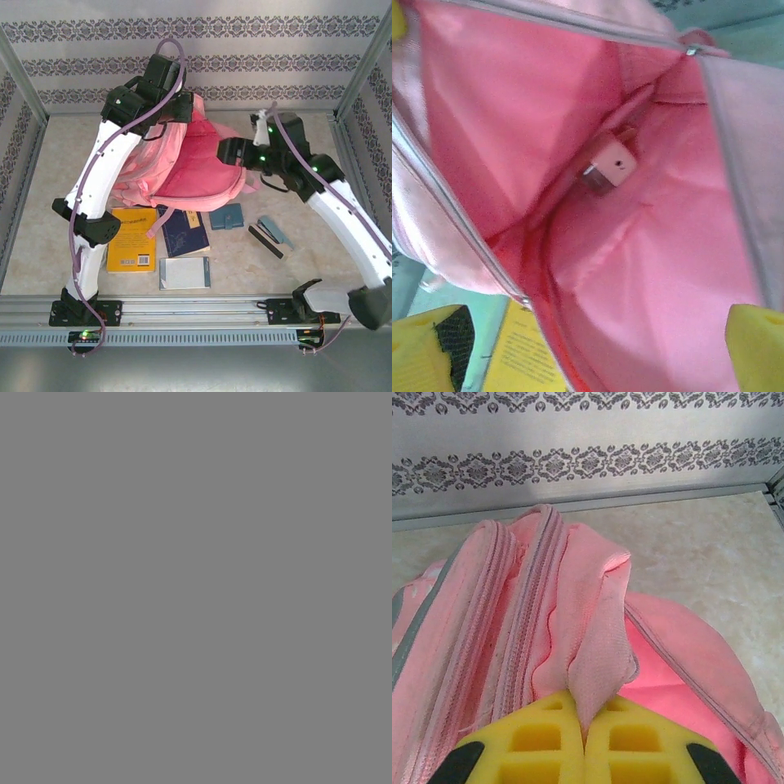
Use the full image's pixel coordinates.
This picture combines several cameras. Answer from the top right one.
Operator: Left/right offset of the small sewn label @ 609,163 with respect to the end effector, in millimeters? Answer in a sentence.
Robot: Compared with the fingertips, the small sewn label @ 609,163 sits off to the side by 16 mm right.
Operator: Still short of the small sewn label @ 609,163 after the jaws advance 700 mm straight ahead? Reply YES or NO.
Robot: NO
